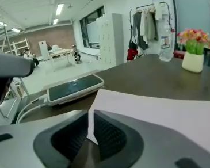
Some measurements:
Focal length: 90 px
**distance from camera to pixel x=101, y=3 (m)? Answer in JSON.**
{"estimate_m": 2.75}

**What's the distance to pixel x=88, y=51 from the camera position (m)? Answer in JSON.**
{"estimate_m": 5.53}

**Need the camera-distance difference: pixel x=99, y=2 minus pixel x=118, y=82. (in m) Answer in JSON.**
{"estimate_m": 2.44}

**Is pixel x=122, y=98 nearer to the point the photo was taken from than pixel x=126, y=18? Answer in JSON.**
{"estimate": true}

